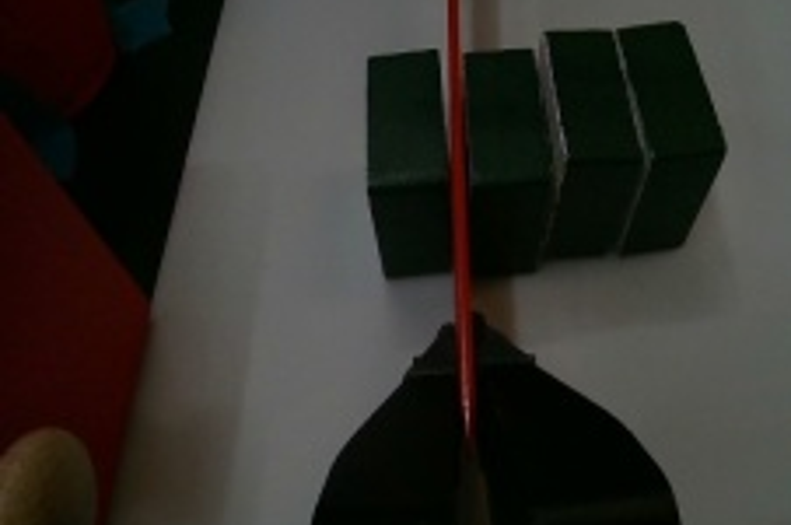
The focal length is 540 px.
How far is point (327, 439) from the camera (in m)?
0.152
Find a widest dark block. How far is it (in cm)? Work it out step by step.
Location: (407, 117)
Edge pixels: (370, 165), (447, 161)
Size in pixels = √((447 − 370)² + (165 − 161)²) = 77 px
Real size ≈ 2.0 cm
Depth = focal length × real size ÷ size in pixels = 540 × 2.0 ÷ 77 = 14.0 cm
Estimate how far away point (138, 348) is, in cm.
15.8
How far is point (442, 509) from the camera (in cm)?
7.4
